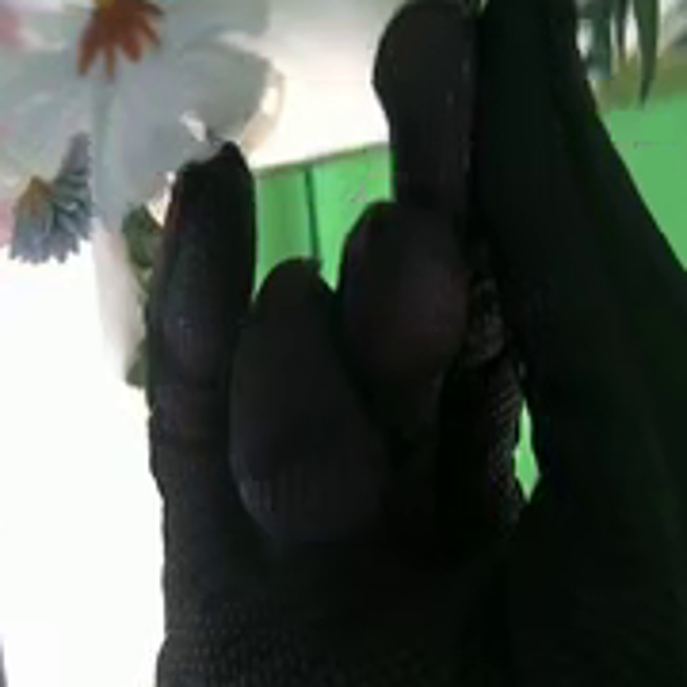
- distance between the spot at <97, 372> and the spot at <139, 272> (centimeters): 42
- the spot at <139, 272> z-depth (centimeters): 287
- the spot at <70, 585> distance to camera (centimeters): 290
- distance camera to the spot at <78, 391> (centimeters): 276
